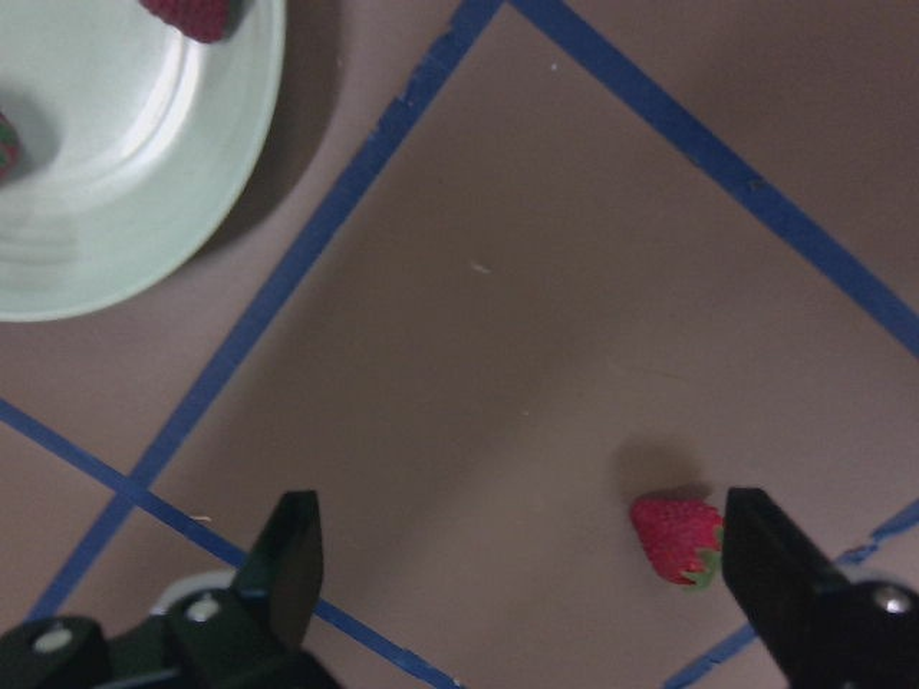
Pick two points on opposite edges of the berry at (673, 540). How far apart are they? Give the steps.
Real size: about 2.9 cm
Edges: (670, 582), (677, 497)
Apparent size = sqrt((677 - 670)^2 + (582 - 497)^2) = 85 px
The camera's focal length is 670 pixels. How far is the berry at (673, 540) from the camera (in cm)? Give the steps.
Distance from the camera = focal length * real size / apparent size = 670 * 2.9 / 85 = 22.9 cm
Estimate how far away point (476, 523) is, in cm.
26.5
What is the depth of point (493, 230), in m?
0.22
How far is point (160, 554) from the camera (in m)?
0.28
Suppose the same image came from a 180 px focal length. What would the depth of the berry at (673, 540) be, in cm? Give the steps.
Distance from the camera = focal length * real size / apparent size = 180 * 2.9 / 85 = 6.1 cm
